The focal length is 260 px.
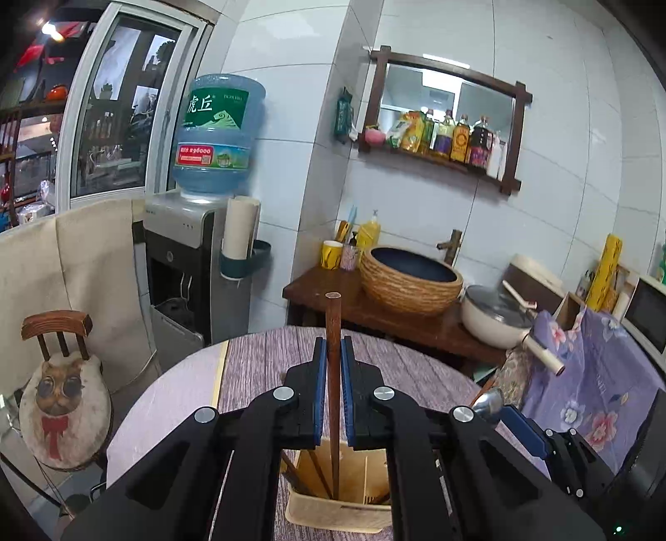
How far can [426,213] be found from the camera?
105.8cm

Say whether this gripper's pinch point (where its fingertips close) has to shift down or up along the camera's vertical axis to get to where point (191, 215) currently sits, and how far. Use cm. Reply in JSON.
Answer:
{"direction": "up", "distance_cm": 20.8}

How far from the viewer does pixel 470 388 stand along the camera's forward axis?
0.523m

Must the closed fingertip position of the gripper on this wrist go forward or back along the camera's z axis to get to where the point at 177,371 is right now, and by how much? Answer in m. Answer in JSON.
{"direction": "forward", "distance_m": 0.274}

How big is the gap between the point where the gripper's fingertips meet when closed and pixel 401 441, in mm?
76

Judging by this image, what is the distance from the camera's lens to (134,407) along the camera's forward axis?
294 millimetres

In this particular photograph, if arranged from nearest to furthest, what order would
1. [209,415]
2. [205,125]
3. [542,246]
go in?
1. [209,415]
2. [205,125]
3. [542,246]

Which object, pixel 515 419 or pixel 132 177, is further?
pixel 132 177

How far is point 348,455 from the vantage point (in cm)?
22.1

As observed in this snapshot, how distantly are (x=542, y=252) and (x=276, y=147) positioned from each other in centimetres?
124.0

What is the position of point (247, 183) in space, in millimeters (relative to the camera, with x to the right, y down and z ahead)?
(-308, -344, 834)

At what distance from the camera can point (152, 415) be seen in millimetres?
297

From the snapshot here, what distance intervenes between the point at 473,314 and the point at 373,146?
2.586 feet

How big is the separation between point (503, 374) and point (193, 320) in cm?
107.8

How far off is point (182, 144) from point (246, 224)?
33.9cm

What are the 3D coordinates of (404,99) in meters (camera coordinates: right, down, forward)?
(0.321, -0.815, 0.915)

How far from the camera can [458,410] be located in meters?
0.067

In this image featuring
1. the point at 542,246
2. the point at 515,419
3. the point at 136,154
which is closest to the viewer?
the point at 515,419

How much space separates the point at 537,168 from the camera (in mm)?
808

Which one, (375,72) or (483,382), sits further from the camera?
(375,72)

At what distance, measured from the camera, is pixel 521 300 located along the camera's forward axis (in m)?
0.700

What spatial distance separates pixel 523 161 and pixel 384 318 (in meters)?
0.957

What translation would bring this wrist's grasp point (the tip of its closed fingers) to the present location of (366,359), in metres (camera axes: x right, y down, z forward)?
(0.077, 0.155, 0.447)

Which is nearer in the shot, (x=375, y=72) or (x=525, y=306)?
(x=525, y=306)

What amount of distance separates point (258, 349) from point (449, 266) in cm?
79.5

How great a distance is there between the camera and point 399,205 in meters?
1.084

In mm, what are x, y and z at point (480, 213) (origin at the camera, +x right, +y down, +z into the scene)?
(651, -294, 977)
